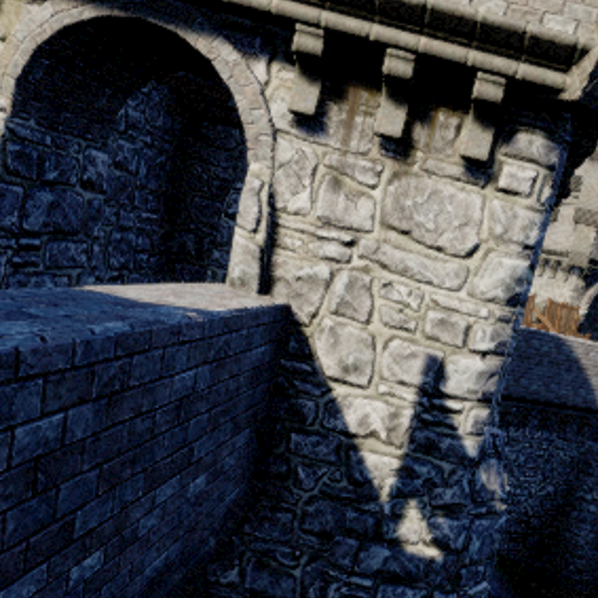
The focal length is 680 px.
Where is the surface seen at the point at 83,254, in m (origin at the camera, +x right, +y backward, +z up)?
(-3.02, -11.24, 0.50)

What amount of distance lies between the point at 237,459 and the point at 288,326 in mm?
1804

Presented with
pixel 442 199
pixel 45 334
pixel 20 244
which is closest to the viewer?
pixel 45 334

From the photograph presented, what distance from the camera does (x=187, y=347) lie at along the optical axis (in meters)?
5.79

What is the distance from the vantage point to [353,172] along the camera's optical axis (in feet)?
27.5

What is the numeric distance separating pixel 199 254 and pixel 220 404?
35.7 ft

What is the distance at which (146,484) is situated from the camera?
5.53 meters

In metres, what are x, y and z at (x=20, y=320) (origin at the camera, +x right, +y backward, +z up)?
(-1.51, -4.29, -0.18)

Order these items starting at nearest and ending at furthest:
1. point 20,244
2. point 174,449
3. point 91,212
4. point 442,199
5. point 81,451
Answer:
point 81,451
point 174,449
point 442,199
point 20,244
point 91,212

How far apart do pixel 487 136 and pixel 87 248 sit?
6294mm

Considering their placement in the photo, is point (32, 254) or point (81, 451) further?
point (32, 254)

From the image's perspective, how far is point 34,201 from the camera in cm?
1000

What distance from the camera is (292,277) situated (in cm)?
862

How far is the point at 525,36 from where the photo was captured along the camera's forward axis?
7.38 meters

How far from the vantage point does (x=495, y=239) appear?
797 cm

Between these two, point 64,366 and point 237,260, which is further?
point 237,260

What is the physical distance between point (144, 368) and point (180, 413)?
0.91 meters

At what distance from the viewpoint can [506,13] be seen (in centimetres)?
744

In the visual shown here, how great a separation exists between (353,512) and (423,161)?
439cm

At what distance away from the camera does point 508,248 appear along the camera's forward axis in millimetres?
7936

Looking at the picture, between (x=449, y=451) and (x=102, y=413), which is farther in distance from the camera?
(x=449, y=451)

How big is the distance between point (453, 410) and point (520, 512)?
20305 mm

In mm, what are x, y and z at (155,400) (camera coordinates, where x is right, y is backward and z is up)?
(-1041, -5401, -806)
